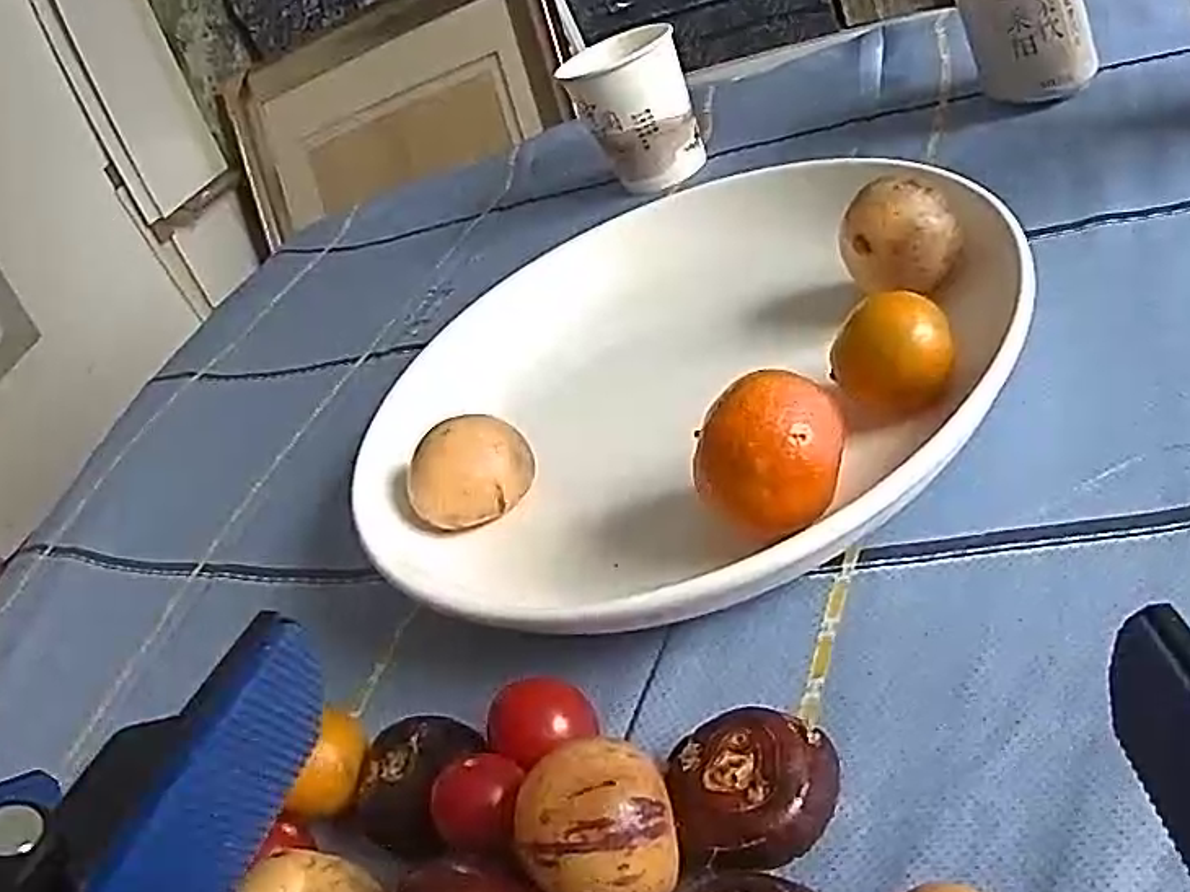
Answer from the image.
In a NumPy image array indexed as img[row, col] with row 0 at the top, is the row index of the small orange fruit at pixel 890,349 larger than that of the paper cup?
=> yes
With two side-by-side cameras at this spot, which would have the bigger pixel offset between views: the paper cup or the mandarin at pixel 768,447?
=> the mandarin
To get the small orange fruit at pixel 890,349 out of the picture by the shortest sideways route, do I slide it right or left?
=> right
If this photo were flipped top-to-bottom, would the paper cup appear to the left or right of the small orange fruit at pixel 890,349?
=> left
